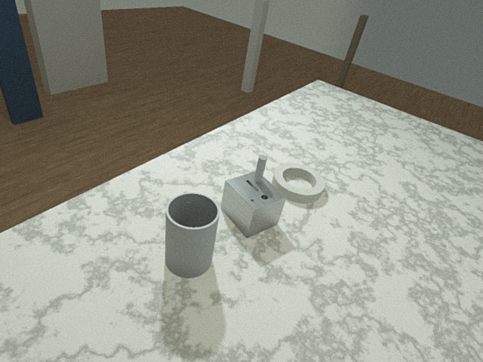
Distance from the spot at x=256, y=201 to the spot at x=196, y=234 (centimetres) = 14.7
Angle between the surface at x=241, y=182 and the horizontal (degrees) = 0
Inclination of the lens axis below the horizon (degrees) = 37
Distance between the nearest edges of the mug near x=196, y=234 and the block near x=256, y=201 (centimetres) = 7.2
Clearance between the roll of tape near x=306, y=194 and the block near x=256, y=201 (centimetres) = 6.2
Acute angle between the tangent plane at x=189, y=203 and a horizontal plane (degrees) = 90
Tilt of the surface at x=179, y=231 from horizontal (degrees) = 89
